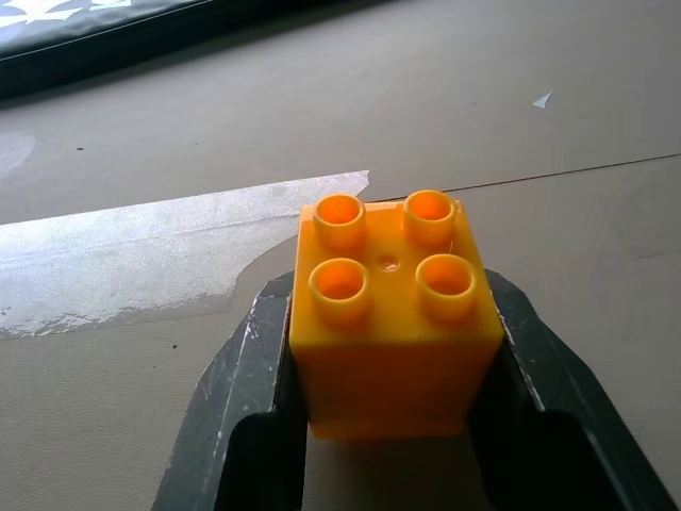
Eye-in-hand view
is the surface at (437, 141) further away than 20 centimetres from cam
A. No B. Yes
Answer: A.
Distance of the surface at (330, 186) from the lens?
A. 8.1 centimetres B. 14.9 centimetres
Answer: B.
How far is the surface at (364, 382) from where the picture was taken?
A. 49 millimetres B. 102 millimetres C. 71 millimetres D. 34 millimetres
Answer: C.
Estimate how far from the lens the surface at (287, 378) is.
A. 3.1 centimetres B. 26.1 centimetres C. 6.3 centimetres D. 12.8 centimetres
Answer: C.
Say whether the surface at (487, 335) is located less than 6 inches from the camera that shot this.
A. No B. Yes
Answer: B.
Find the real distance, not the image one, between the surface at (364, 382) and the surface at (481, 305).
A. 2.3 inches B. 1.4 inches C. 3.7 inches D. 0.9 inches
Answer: D.
